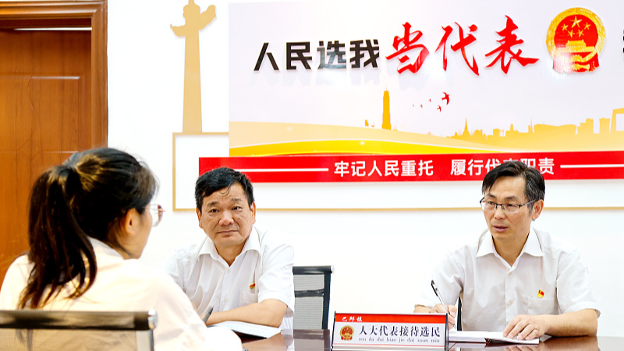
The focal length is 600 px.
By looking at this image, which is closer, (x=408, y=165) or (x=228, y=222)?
(x=228, y=222)

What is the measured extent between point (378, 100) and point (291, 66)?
0.53 m

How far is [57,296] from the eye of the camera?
1.11 meters

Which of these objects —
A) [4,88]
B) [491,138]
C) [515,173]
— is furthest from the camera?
[4,88]

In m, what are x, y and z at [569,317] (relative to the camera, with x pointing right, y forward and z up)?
(0.89, 2.08, -0.49)

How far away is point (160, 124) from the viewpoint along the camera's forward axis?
3.54 m

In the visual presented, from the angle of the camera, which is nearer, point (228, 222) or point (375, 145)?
point (228, 222)

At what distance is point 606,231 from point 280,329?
6.45 ft

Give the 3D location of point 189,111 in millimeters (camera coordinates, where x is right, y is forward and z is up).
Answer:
(-712, 3498, 371)

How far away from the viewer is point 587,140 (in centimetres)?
317

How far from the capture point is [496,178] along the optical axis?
96.4 inches

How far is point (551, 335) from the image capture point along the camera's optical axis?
204cm

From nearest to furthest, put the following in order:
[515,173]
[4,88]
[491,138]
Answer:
[515,173], [491,138], [4,88]

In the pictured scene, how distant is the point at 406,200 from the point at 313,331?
1356 millimetres

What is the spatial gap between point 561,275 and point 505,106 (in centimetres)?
115

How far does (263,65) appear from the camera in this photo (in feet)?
11.3

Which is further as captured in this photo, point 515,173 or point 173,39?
point 173,39

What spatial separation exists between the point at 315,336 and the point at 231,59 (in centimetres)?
193

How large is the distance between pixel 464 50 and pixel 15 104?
2.79m

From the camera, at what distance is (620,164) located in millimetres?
3137

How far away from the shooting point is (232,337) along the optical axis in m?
1.27

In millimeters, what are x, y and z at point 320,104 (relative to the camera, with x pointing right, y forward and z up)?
(46, 3377, 397)

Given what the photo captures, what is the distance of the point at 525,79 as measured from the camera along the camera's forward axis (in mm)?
3238
